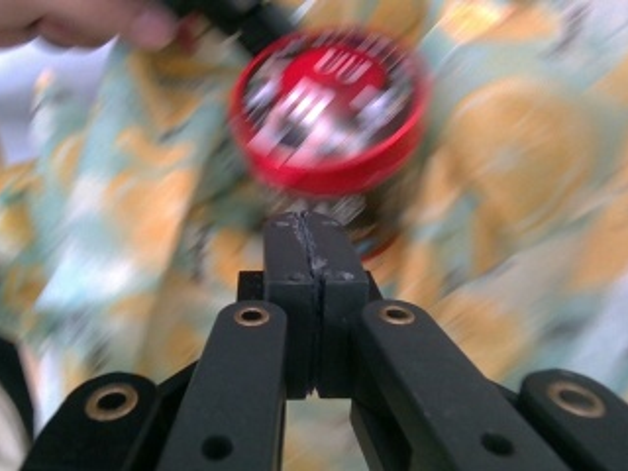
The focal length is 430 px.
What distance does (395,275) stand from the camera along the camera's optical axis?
0.18m

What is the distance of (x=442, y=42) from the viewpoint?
18.6 centimetres

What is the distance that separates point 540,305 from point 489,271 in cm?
2.0

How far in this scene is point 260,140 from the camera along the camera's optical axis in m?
0.14

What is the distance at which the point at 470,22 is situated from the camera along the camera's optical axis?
19.0 centimetres

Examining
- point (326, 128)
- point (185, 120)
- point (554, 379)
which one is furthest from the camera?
point (185, 120)

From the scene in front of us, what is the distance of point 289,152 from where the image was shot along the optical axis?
5.17 inches

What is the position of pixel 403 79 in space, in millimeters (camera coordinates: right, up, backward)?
(29, 51, -141)

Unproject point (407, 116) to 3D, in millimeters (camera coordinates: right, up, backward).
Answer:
(28, 36, -134)

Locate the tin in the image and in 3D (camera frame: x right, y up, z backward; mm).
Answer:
[330,108], at (5, 40, -136)

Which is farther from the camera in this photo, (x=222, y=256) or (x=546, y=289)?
(x=222, y=256)

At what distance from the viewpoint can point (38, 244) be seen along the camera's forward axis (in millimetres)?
198

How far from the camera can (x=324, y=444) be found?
0.16 m

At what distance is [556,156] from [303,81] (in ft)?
0.31

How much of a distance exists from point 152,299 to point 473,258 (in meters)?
0.12

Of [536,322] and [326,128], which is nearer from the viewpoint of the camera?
[326,128]

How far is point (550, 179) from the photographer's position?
0.16 m

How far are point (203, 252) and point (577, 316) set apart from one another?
0.506 ft
